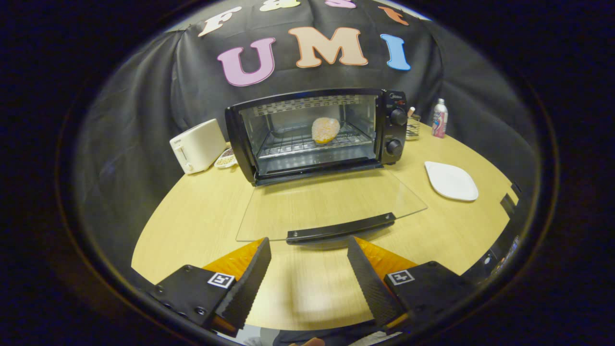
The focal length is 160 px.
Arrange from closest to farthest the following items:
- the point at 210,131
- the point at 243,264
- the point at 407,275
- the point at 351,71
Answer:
the point at 407,275
the point at 243,264
the point at 210,131
the point at 351,71

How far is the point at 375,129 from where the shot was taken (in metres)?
0.288

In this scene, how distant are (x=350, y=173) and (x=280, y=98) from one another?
0.243 metres

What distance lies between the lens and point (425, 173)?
31.5 centimetres

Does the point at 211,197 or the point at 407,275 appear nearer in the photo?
the point at 407,275

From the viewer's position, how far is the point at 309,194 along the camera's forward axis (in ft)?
1.039

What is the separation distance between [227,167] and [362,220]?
0.474 meters

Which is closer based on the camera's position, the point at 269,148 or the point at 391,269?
the point at 391,269

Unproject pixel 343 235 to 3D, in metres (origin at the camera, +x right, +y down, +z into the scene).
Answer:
(0.042, 0.082, 0.185)

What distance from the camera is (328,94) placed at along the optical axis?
22.2 centimetres

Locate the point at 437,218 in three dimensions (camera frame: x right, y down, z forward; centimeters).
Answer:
(21.7, 7.7, 19.5)

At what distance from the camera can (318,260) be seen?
0.611 feet

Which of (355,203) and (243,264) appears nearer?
(243,264)

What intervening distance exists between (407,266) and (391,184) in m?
0.256

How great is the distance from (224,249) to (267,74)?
0.763 metres

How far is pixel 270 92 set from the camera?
0.608m

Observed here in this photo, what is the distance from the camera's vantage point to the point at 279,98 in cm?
22.1

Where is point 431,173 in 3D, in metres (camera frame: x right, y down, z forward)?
(0.291, -0.016, 0.296)

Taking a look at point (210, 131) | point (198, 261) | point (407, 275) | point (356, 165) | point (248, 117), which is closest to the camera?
point (407, 275)

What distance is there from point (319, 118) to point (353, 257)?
28.7cm

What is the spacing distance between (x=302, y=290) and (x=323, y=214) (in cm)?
14.8

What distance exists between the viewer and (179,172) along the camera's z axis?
0.693 metres

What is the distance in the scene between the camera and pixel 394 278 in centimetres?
6.1
